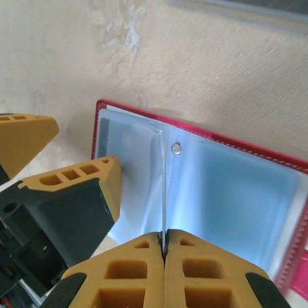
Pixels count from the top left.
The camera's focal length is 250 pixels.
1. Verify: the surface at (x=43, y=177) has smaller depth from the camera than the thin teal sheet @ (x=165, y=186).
Yes
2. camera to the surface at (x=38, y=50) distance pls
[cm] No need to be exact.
26
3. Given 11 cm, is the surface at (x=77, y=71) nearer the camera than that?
No
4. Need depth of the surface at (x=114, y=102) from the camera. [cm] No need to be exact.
19
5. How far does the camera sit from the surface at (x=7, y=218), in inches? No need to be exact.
4
